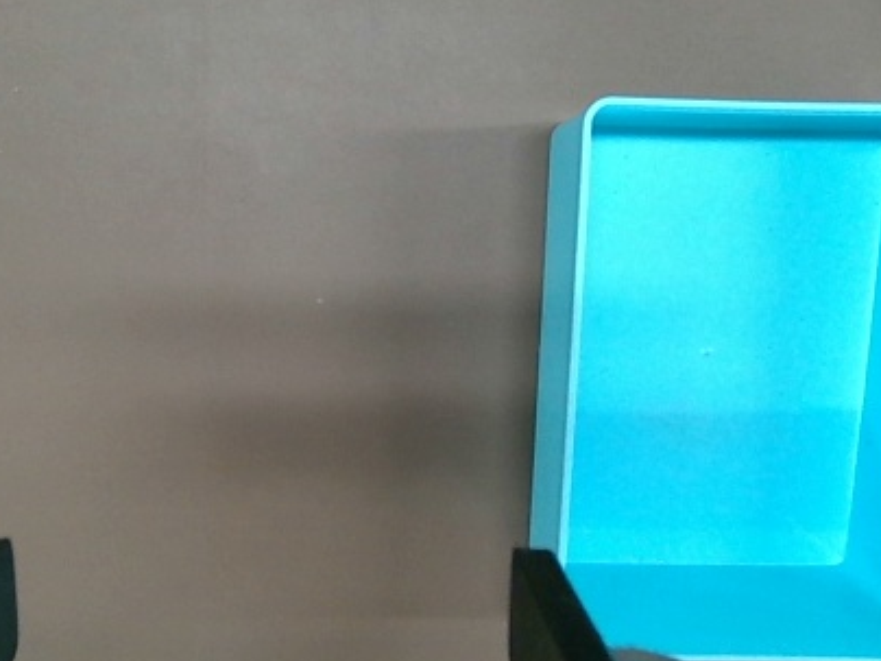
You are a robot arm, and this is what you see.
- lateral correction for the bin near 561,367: right: 15 cm
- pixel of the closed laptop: no closed laptop in this image
